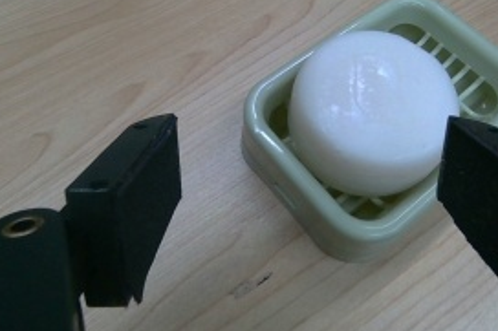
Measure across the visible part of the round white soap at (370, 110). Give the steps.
Actual size ≈ 6.6 cm
Opposite edges: (339, 188), (400, 37)
Size in the image = √((400 − 339)² + (188 − 37)²) = 163 px
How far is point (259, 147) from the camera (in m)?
0.165
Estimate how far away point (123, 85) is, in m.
0.207
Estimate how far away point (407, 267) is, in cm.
17.0
